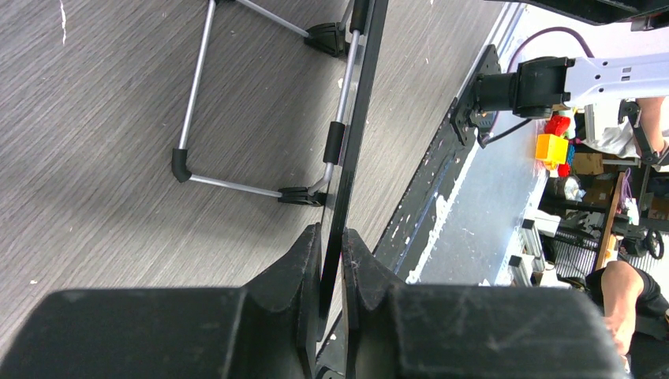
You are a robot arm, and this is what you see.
the board at 353,130 L/R: right
axial distance tip to the board at 353,130: 3.5 centimeters
